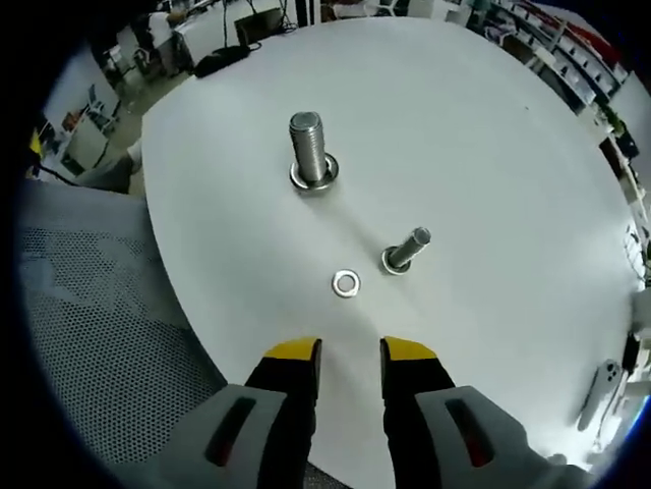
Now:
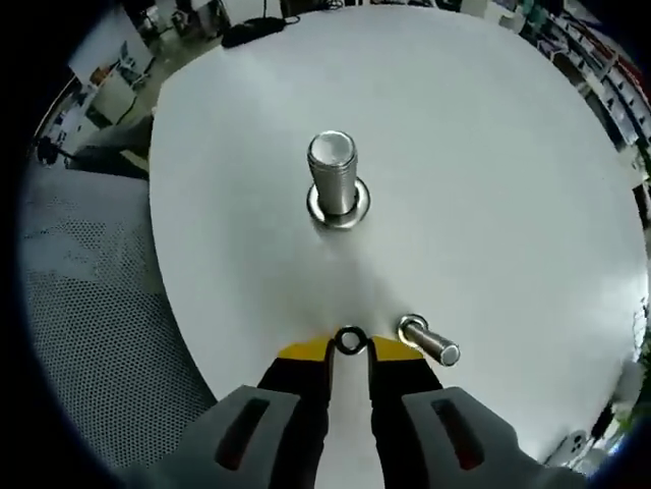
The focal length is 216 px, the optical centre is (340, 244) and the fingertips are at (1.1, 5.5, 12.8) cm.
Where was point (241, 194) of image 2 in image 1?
[231, 184]
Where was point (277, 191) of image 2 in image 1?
[262, 176]
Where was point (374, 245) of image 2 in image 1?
[348, 200]
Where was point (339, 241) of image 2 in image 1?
[318, 203]
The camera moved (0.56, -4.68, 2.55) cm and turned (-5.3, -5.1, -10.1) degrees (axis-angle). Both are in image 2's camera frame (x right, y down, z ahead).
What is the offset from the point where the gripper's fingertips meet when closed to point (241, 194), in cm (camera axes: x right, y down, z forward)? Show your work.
Match in image 1: (231, 184)
Lens distortion: too large to triangulate
Depth ≈ 14.5 cm
Right of the camera ≈ -7.4 cm
Down from the camera ≈ -3.8 cm
Offset = (right, down, depth) - fingertips = (-7.4, -3.8, 14.5) - (1.1, 5.5, 12.8) = (-8.5, -9.3, 1.7) cm
If I closed now, would that point be between the fingertips? no
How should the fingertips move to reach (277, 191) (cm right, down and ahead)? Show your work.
Match in image 1: (262, 176)
Lens distortion: too large to triangulate
Depth ≈ 14.4 cm
Right of the camera ≈ -4.5 cm
Down from the camera ≈ -3.8 cm
Offset = (right, down, depth) - fingertips = (-4.5, -3.8, 14.4) - (1.1, 5.5, 12.8) = (-5.6, -9.3, 1.6) cm
If I closed now, would that point be between the fingertips? no
